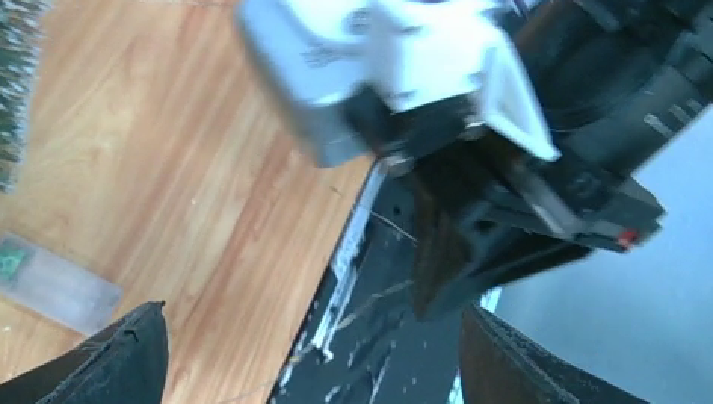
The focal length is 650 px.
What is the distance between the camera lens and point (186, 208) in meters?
0.425

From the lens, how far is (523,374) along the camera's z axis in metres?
0.104

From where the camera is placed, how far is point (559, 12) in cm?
19.5

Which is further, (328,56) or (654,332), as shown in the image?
(654,332)

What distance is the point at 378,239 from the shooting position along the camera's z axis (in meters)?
0.474

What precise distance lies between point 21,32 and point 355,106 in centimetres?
12.9

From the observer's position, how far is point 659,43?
0.183 metres

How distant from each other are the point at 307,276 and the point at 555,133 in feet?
0.928

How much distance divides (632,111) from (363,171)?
0.306 meters

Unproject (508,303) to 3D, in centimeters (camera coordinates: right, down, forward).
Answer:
(11.5, 7.7, 50.0)

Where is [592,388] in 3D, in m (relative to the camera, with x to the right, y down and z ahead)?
(0.035, 0.028, 0.099)

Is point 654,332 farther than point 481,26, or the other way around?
point 654,332

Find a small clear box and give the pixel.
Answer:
(46, 285)

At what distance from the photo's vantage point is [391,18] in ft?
0.428

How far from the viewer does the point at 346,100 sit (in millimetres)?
134

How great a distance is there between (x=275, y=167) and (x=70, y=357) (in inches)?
14.14

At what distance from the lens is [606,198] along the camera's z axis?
0.603 ft

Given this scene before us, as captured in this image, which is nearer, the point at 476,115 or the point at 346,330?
the point at 476,115
